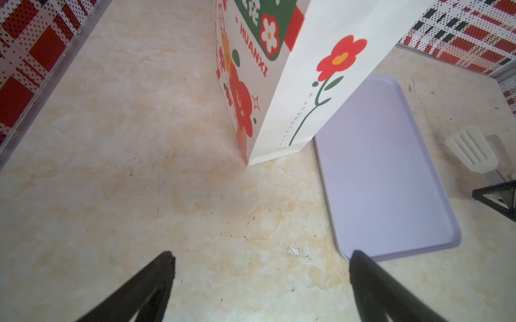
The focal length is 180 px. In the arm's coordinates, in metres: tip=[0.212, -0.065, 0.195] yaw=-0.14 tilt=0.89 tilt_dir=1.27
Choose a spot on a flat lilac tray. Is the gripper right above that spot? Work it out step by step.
Flat lilac tray: pixel (384, 181)
Going straight down, the gripper lands at: (234, 249)
Error right in the picture ~ 0.288 m
Error up in the picture ~ 0.110 m
Picture right, in the arm's axes = (cos(yaw), sin(yaw)) = (cos(-0.14), sin(-0.14)) = (0.990, -0.140)
Picture up, in the arm's axes = (-sin(yaw), cos(yaw)) = (0.140, 0.990)
Move = error right * picture right + error up * picture up = 0.288 * (0.990, -0.140) + 0.110 * (0.140, 0.990) = (0.301, 0.069) m
Goal = tip + move = (0.212, -0.065) + (0.301, 0.069) = (0.513, 0.004) m
Length of the move = sqrt(0.301**2 + 0.069**2) = 0.309 m
Lined up (within 0.02 m)? 0.309 >= 0.02, so no
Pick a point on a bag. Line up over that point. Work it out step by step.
Bag: pixel (321, 97)
Going straight down, the gripper lands at: (234, 249)
Error right in the picture ~ 0.071 m
Error up in the picture ~ 0.137 m
Picture right, in the arm's axes = (cos(yaw), sin(yaw)) = (cos(-0.14), sin(-0.14)) = (0.990, -0.140)
Picture up, in the arm's axes = (-sin(yaw), cos(yaw)) = (0.140, 0.990)
Move = error right * picture right + error up * picture up = 0.071 * (0.990, -0.140) + 0.137 * (0.140, 0.990) = (0.089, 0.126) m
Goal = tip + move = (0.212, -0.065) + (0.089, 0.126) = (0.301, 0.061) m
Length of the move = sqrt(0.089**2 + 0.126**2) = 0.154 m
Lined up before moving (within 0.02 m)? 0.154 >= 0.02, so no
